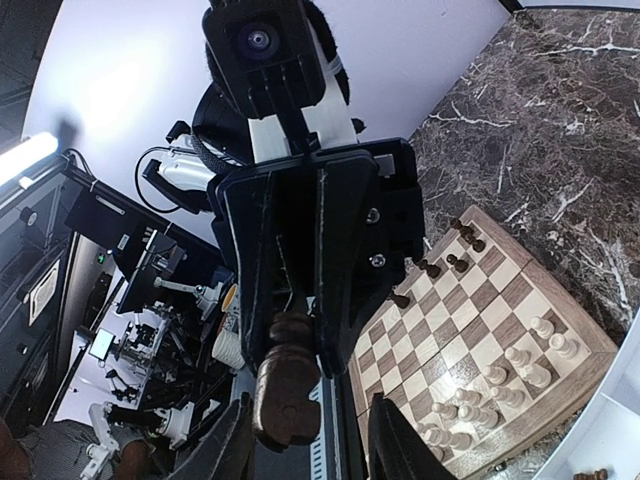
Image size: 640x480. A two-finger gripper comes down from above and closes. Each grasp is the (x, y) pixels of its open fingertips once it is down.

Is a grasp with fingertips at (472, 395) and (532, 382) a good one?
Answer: No

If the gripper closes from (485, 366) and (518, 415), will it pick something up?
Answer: Yes

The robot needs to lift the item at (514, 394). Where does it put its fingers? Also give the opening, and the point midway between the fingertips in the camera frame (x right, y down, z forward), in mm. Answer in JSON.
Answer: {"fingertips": [[488, 359], [518, 419]], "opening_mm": 70, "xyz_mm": [171, 131, 253]}

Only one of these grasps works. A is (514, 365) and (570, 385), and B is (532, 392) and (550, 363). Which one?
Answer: B

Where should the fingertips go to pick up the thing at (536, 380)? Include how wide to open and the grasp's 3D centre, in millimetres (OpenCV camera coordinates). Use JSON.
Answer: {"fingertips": [[535, 356], [543, 399]], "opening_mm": 41, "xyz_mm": [191, 114, 227]}

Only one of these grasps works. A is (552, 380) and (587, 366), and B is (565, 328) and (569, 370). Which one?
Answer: B

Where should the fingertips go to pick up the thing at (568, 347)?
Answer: [[552, 366], [579, 331]]

